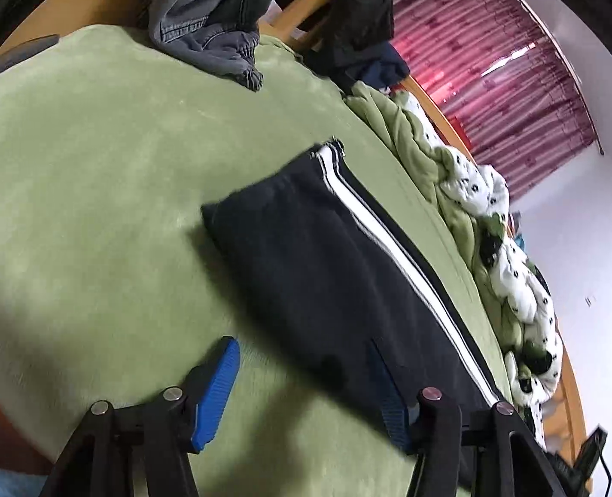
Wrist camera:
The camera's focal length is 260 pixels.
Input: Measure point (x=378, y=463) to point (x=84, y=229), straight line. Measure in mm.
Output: 197
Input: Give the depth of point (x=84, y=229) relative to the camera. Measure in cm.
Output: 7.6
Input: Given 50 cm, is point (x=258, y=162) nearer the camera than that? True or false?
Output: true
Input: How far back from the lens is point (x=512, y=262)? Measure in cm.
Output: 75.6
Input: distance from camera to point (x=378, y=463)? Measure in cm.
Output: 11.9
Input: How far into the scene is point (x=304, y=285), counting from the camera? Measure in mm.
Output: 138
